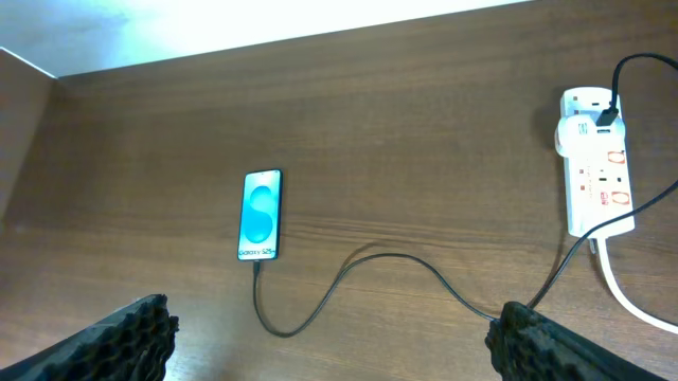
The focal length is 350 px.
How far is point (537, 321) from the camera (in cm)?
7.8
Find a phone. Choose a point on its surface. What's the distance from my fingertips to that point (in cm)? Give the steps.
Where the fingertips would meet: pixel (335, 315), depth ≈ 9.5 cm
Phone: pixel (262, 189), depth ≈ 61.0 cm
Ahead = object depth − fingertip depth = 61.0 − 9.5 = 51.5 cm
Right of the fingertips ≈ -13.0 cm
Down from the fingertips ≈ -3.4 cm
Straight-line distance = √(ahead² + right² + down²) = √(51.5² + (-13.0)² + (-3.4)²) = 53.2 cm
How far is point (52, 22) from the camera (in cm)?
75.6
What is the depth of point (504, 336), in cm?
9.2
